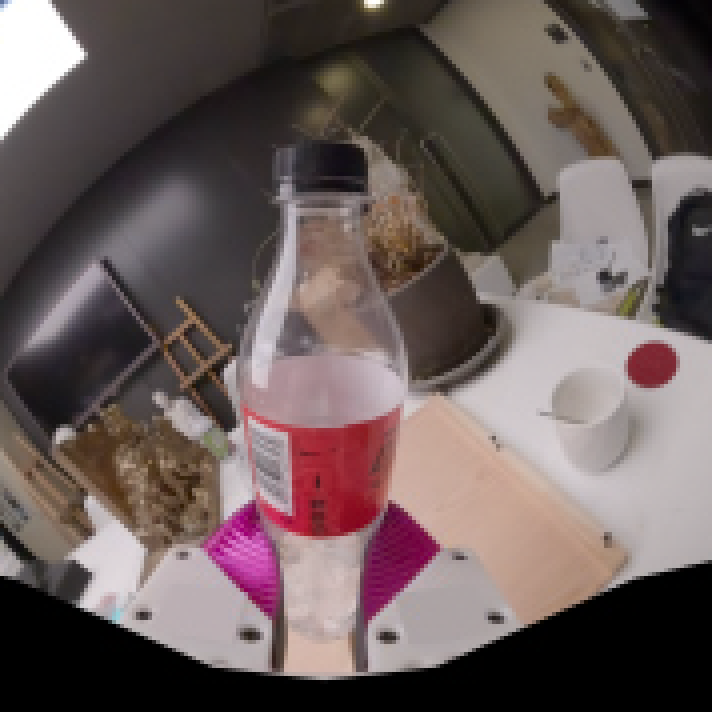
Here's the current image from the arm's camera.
**Question:** What's the distance from my viewpoint to point (174, 186)?
**Answer:** Close to 2.20 m.

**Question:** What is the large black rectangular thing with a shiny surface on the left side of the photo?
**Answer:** A TV or display screen

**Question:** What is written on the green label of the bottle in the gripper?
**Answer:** The label is red, not green.

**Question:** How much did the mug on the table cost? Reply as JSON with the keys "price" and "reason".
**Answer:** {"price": null, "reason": "The photo doesn't show what the mug cost."}

**Question:** Is point (446, 466) nearer than 0.23 m to the camera or not?
**Answer:** no

**Question:** Along the viewing direction, how far away is point (230, 78)?
**Answer:** Point (230, 78) sits about 2.05 m away.

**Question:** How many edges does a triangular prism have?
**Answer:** Nine

**Question:** Now determine: point (102, 434) or the spot located at (322, 378), which is farther from the camera?
**Answer:** It would be point (102, 434).

